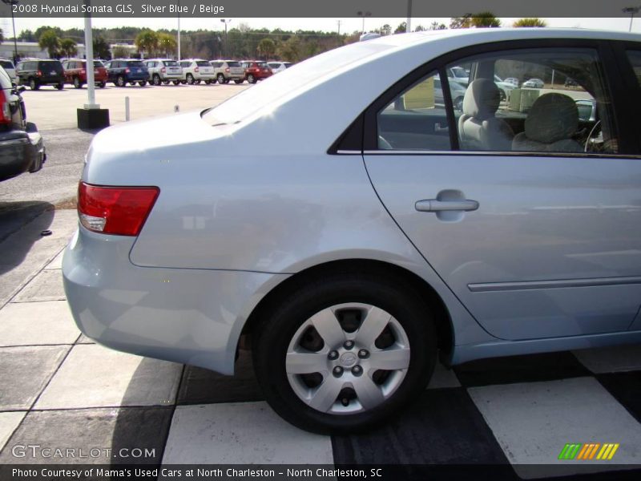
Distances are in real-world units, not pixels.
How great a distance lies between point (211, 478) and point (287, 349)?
611 mm

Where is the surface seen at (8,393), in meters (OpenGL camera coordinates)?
(-1.59, -0.78, -2.98)

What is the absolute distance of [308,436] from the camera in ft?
8.80

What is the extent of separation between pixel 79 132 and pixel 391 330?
1210 centimetres

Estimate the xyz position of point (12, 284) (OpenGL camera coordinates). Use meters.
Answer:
(-2.29, -0.32, -4.33)

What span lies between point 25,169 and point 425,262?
5174mm

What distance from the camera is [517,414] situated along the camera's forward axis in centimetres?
286

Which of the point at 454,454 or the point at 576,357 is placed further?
the point at 576,357

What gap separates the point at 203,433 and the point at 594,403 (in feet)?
6.36

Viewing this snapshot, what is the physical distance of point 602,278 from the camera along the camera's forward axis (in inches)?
106

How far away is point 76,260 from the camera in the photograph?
99.0 inches

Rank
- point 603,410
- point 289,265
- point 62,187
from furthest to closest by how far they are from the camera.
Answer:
point 62,187 > point 603,410 > point 289,265

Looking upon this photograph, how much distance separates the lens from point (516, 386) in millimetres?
3098

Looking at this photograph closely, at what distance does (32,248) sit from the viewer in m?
5.12

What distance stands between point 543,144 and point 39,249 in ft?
13.9

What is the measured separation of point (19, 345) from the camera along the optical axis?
3443 millimetres

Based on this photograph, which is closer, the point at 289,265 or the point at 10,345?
the point at 289,265

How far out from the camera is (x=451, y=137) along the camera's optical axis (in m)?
2.57

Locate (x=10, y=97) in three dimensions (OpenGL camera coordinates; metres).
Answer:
(-3.18, 1.47, -6.00)

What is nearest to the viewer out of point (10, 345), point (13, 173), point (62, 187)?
point (10, 345)

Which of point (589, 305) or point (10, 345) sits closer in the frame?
point (589, 305)

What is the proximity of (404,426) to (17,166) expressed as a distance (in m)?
4.99

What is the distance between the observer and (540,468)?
250 centimetres
